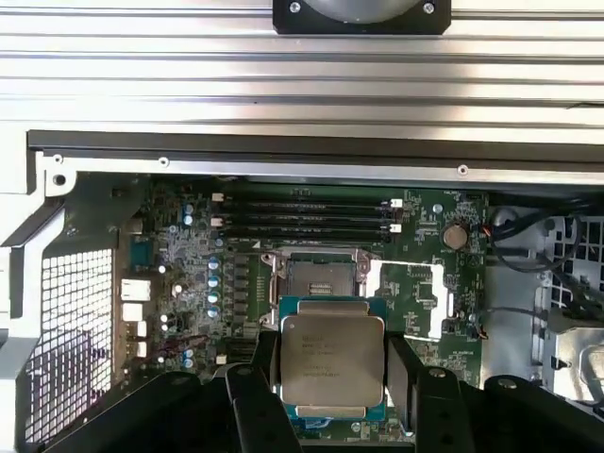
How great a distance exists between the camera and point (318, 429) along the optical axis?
32.7 centimetres

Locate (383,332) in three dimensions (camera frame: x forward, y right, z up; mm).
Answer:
(158, 34, -43)

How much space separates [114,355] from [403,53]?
292 millimetres

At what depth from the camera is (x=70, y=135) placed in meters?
0.172

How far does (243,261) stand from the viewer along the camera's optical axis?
31.9 centimetres

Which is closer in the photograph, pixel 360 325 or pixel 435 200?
pixel 360 325

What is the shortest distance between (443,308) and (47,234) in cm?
26.7

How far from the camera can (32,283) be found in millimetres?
192

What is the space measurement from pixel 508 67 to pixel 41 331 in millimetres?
262

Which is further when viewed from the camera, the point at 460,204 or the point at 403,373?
the point at 460,204

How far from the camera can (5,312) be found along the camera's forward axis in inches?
7.50

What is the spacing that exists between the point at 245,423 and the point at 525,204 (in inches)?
13.33

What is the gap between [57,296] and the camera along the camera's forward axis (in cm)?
22.6

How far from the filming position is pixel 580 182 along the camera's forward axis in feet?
0.560

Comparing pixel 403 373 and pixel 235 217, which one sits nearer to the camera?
pixel 403 373

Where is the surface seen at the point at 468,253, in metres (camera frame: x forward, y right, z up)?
(0.323, 0.144, -0.019)

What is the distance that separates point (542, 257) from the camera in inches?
13.08
